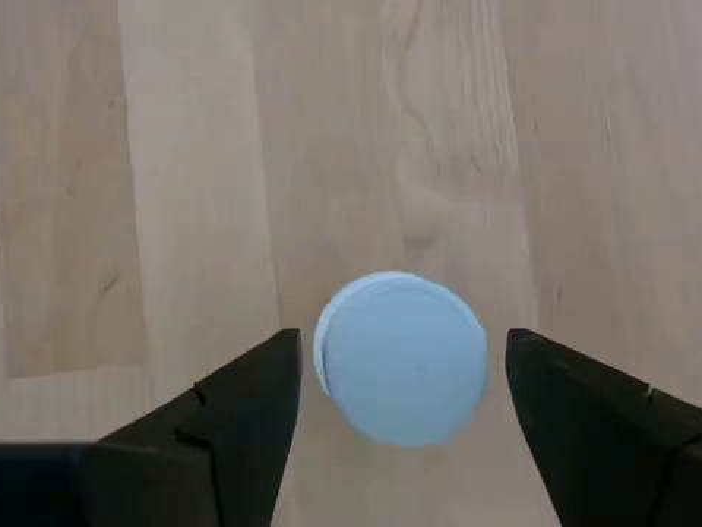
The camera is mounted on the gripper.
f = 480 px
**Find which of the surface at 635,426 and the surface at 157,315 lies farther from the camera. Tell me briefly.**
The surface at 157,315 is more distant.

**Figure out whether the surface at 506,441 or the surface at 389,340 is nearer the camera. Tell me briefly.**
The surface at 389,340 sits closer.

**Work out how far the surface at 262,220 is from the camera's viewpoint. Tell me briefly.**
Somewhere near 6.7 inches.

